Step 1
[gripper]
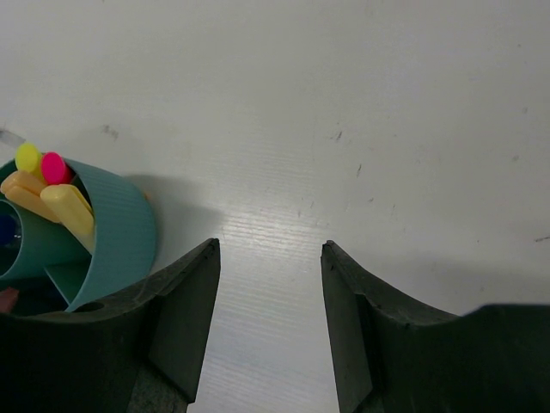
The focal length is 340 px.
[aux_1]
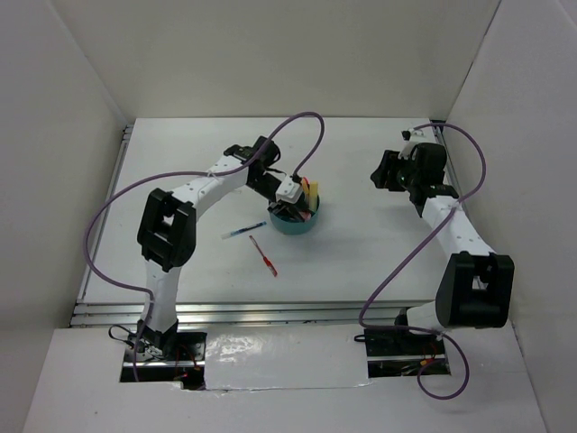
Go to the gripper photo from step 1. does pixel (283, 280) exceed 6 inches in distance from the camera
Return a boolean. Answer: true
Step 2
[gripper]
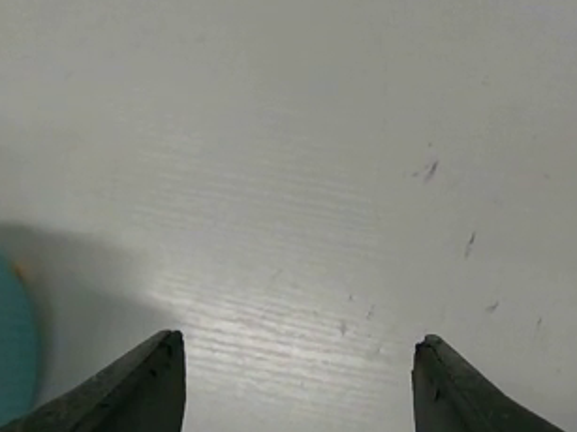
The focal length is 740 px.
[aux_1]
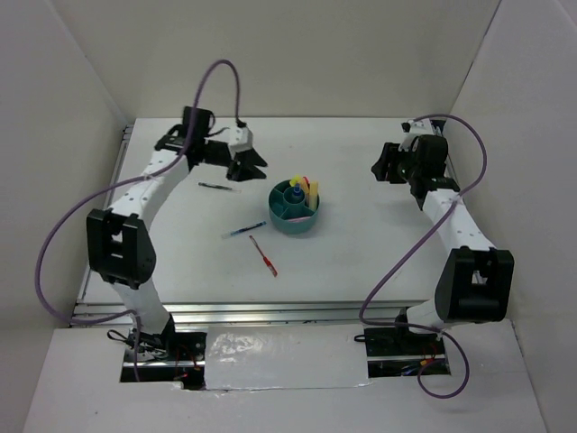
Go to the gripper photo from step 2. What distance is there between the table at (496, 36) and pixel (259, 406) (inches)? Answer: The 3D distance between the table at (496, 36) and pixel (259, 406) comes to 7.7 inches.
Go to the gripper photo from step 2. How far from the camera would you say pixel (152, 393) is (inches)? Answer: The estimated depth of pixel (152, 393) from the camera is 4.9 inches.
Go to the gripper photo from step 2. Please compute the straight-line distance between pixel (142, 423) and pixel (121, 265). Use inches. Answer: The straight-line distance between pixel (142, 423) and pixel (121, 265) is 9.8 inches.
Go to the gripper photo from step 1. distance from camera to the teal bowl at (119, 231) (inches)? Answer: Measured from the camera, the teal bowl at (119, 231) is 11.0 inches away.
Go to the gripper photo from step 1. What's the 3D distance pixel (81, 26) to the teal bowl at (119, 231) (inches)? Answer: In the real scene, pixel (81, 26) and the teal bowl at (119, 231) are separated by 11.9 inches, point to point.
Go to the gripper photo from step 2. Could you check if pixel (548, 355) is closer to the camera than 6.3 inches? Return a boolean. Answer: false
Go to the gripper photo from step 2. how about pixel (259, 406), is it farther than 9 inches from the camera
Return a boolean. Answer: true
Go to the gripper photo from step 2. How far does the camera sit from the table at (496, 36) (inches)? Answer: The depth at the table at (496, 36) is 13.0 inches.
